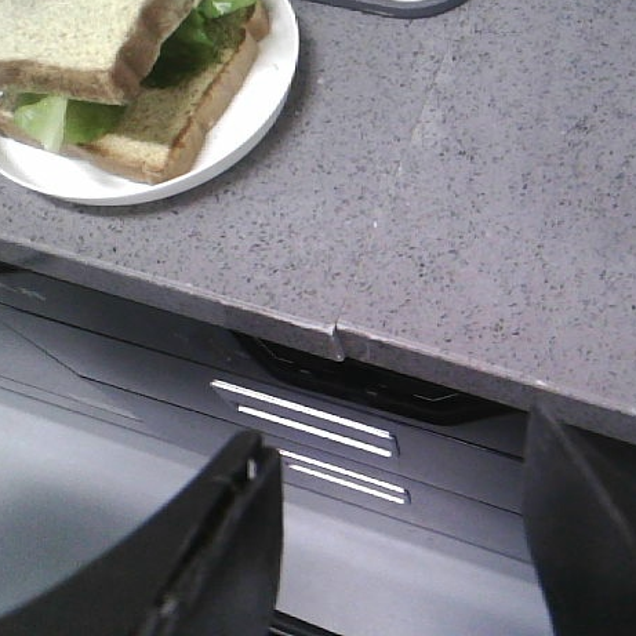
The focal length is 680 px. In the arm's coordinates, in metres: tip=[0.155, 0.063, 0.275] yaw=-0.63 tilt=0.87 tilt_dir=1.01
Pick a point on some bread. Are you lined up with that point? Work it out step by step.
Bread: at (90, 48)
Going straight down, the gripper lands at: (439, 583)
Gap right in the picture ≈ -0.141 m
Gap up in the picture ≈ 0.217 m
Picture right, in the arm's axes = (cos(yaw), sin(yaw)) = (cos(-0.63), sin(-0.63)) = (0.808, -0.589)
Picture up, in the arm's axes = (-sin(yaw), cos(yaw)) = (0.589, 0.808)
Move = gap right × picture right + gap up × picture up = -0.141 × (0.808, -0.589) + 0.217 × (0.589, 0.808) = (0.014, 0.258) m
Goal = tip + move = (0.155, 0.063) + (0.014, 0.258) = (0.169, 0.321) m
Length of the move = √(0.014² + 0.258²) = 0.258 m
Lined up (within 0.02 m)? 0.258 ≥ 0.02, so no
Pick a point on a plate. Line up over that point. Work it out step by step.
Plate: at (68, 180)
Going straight down, the gripper lands at: (439, 583)
Gap right in the picture ≈ -0.181 m
Gap up in the picture ≈ 0.196 m
Picture right, in the arm's axes = (cos(yaw), sin(yaw)) = (cos(-0.63), sin(-0.63)) = (0.808, -0.589)
Picture up, in the arm's axes = (-sin(yaw), cos(yaw)) = (0.589, 0.808)
Move = gap right × picture right + gap up × picture up = -0.181 × (0.808, -0.589) + 0.196 × (0.589, 0.808) = (-0.031, 0.265) m
Goal = tip + move = (0.155, 0.063) + (-0.031, 0.265) = (0.124, 0.328) m
Length of the move = √((-0.031)² + 0.265²) = 0.267 m
Lined up to begin with (within 0.02 m)? 0.267 ≥ 0.02, so no
